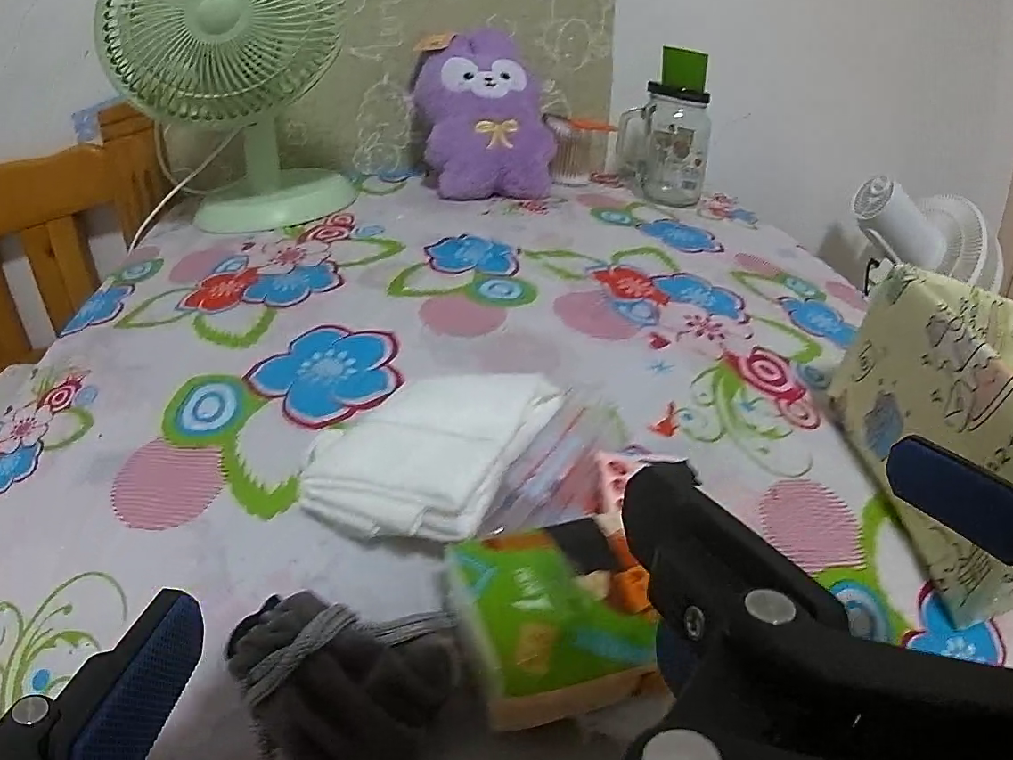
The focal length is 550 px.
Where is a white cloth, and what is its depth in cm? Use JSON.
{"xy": [422, 469], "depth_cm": 17.7}
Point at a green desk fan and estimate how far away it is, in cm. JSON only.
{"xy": [220, 14], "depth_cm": 29.9}
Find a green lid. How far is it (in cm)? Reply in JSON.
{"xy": [685, 67], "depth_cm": 43.5}
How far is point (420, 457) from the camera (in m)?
0.181
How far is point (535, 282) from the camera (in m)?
0.366
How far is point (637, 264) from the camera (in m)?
0.397
